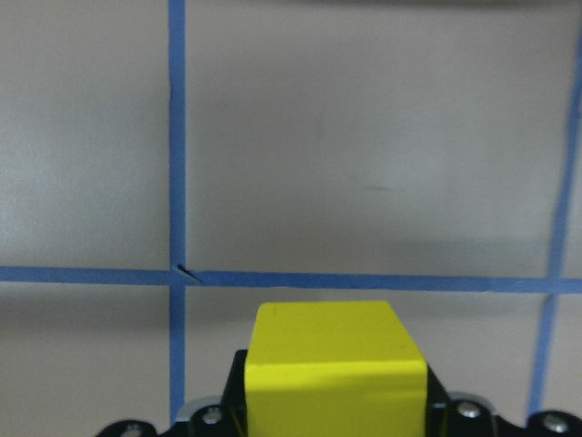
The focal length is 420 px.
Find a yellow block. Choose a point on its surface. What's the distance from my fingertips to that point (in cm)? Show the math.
Where the fingertips would meet: pixel (326, 371), depth ≈ 16.0 cm
Yellow block: pixel (336, 369), depth ≈ 13.5 cm
Forward = object depth − fingertip depth = 13.5 − 16.0 = -2.5 cm
Right of the fingertips ≈ 0.2 cm
Down from the fingertips ≈ -1.0 cm
Total distance = √(forward² + right² + down²) = √((-2.5)² + 0.2² + (-1.0)²) = 2.7 cm
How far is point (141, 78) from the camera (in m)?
0.269
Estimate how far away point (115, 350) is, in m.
0.290
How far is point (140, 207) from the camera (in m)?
0.280
